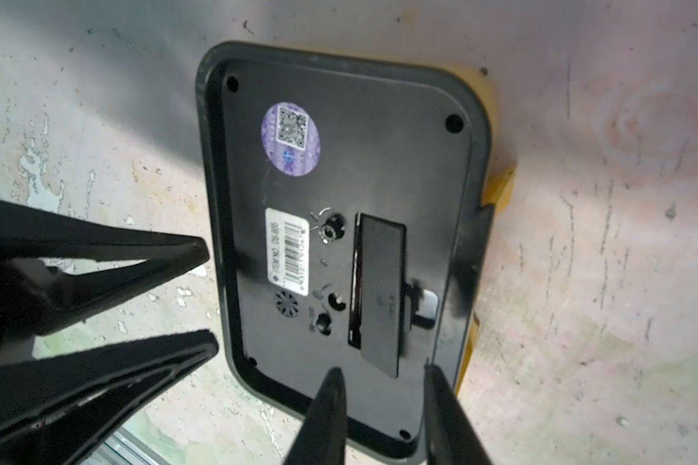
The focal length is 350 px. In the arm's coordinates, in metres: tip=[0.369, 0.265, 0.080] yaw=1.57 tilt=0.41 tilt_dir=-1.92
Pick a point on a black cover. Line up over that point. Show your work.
Black cover: at (377, 286)
Where the gripper would land: (411, 309)
Error right in the image: about -0.013 m
Error up in the image: about 0.006 m
Image right, in the arm's axes = (cos(yaw), sin(yaw)) = (cos(1.57), sin(1.57)) = (0.001, 1.000)
Image up, in the arm's axes = (-sin(yaw), cos(yaw)) = (-1.000, 0.001)
Move = error right * image right + error up * image up = -0.013 * (0.001, 1.000) + 0.006 * (-1.000, 0.001) = (-0.006, -0.013) m
Goal = tip + move = (0.369, 0.265) + (-0.006, -0.013) = (0.363, 0.252) m
Distance to move = sqrt((-0.006)^2 + (-0.013)^2) = 0.014 m
Already lined up (within 0.02 m)? 0.014 < 0.02, so yes
